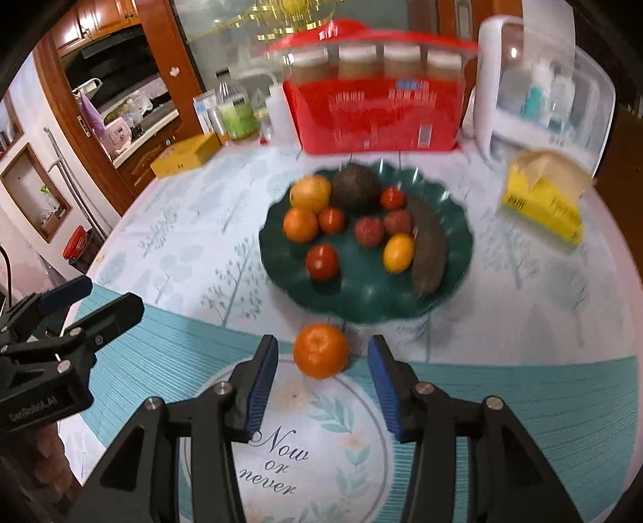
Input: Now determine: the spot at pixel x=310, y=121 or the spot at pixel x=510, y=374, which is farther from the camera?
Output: The spot at pixel x=310, y=121.
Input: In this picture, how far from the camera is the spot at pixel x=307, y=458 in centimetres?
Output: Approx. 16.6 cm.
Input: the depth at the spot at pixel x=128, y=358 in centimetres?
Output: Approx. 24.1 cm.
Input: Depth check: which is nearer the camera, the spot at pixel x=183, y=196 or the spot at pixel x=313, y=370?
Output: The spot at pixel x=313, y=370.
